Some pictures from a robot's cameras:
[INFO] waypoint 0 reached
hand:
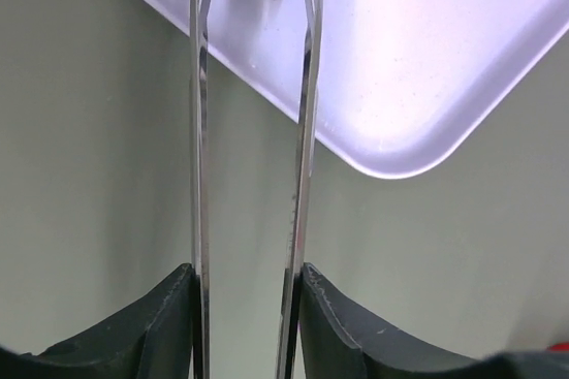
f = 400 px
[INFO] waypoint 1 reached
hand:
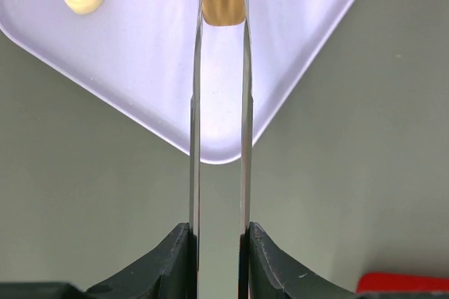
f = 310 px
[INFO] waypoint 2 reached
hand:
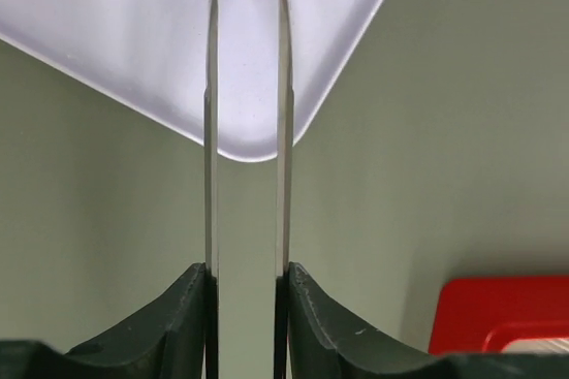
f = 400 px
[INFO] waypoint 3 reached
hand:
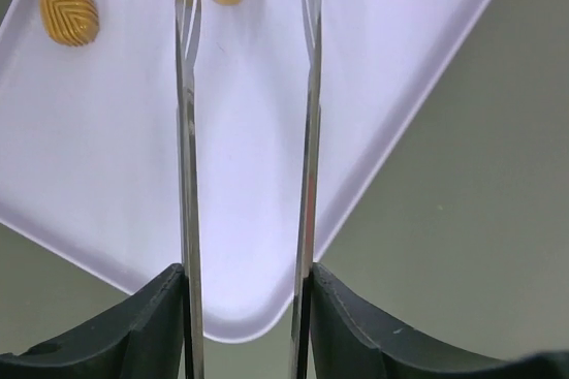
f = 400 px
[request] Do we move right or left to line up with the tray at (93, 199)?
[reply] left
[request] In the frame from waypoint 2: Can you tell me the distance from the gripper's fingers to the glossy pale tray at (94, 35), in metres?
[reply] approximately 0.156 m
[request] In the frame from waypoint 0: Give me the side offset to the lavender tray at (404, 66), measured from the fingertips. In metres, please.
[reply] right by 0.072 m
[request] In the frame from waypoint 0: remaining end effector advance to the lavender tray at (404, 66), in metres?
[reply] approximately 0.092 m
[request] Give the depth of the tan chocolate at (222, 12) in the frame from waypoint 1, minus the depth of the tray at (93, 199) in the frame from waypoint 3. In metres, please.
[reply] -0.094 m
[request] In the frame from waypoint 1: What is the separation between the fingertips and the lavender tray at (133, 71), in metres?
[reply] approximately 0.154 m
